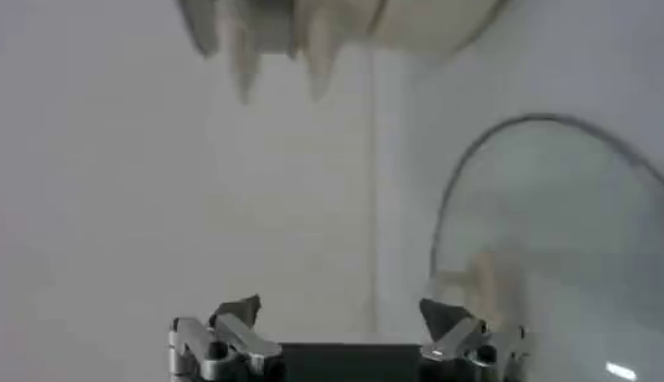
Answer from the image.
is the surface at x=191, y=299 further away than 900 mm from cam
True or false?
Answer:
false
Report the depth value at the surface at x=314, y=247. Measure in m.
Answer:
0.665 m from the camera.
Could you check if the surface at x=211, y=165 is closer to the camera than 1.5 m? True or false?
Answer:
true
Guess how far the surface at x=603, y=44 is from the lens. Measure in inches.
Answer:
Depth: 8.4 in.
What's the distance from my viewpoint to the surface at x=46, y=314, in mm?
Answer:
Somewhere near 626 mm.
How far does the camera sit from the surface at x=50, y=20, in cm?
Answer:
Roughly 61.6 cm from the viewpoint.
